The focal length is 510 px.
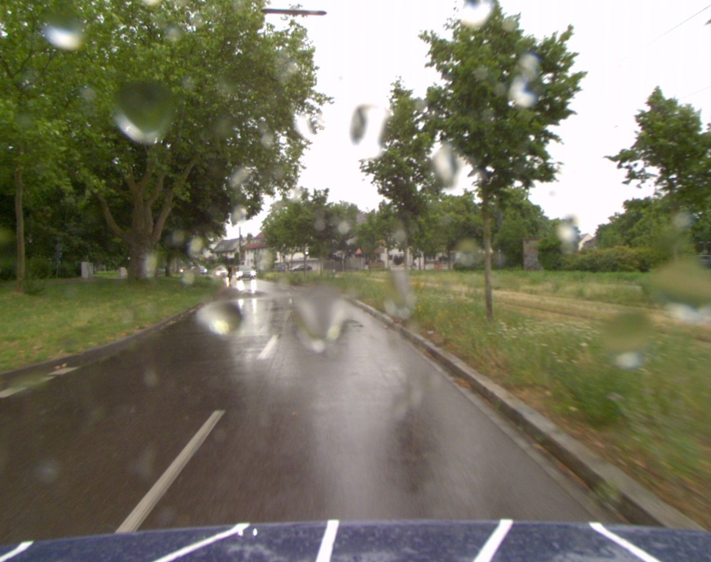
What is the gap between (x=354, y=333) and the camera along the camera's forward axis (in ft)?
39.5

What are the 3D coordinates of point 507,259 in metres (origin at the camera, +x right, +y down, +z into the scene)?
(15.20, -2.23, 52.27)

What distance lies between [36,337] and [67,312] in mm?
4968

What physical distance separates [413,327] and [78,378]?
21.5 feet

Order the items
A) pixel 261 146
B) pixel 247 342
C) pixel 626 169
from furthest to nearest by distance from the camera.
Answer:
pixel 261 146 > pixel 626 169 > pixel 247 342

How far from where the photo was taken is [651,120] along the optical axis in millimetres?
17631

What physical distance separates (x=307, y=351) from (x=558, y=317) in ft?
27.4

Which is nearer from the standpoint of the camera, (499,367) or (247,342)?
(499,367)

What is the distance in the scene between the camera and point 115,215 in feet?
98.0

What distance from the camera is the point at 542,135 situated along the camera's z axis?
27.0 feet

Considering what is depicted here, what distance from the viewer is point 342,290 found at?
23848mm

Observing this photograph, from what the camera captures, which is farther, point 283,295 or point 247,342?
point 283,295

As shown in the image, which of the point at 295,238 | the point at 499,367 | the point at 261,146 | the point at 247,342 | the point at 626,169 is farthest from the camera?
the point at 295,238

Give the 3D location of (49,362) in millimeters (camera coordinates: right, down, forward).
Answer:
(-5360, 1407, 8778)

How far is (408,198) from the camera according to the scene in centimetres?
1558

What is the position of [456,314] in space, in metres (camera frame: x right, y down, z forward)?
(2.05, 0.66, 10.59)

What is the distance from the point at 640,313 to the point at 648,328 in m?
4.03

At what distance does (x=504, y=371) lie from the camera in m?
6.48

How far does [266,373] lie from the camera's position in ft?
26.1

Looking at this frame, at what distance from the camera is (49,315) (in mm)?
13843

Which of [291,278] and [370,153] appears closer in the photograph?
[370,153]

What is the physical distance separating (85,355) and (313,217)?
26.9 m

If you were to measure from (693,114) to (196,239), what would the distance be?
31525 millimetres
